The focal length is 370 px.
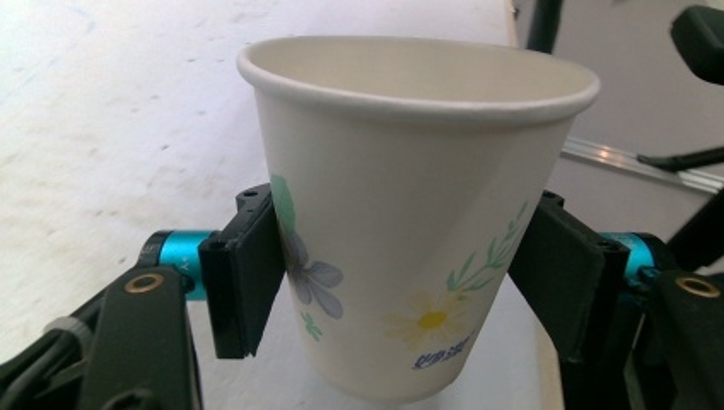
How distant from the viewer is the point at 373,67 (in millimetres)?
94

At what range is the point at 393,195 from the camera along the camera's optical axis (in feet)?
0.18

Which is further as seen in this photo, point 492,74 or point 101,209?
point 101,209

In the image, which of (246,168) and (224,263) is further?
(246,168)

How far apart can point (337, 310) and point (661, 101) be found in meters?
1.62

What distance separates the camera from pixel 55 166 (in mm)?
187

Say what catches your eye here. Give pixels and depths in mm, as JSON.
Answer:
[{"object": "paper cup", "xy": [410, 212], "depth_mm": 57}]

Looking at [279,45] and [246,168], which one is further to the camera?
[246,168]

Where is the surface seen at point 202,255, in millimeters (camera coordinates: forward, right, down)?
(72, -31, 10)

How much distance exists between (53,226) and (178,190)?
0.05 m

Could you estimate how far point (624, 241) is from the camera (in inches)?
3.13

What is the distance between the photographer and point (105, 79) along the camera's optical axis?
0.755 ft

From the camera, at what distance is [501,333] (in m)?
0.16

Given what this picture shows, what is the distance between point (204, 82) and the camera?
0.24 meters

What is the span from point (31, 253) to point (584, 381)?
20.6 centimetres

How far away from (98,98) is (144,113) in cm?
3.2

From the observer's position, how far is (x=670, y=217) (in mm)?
963

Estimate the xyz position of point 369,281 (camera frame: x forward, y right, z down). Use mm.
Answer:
(67, 1, 14)
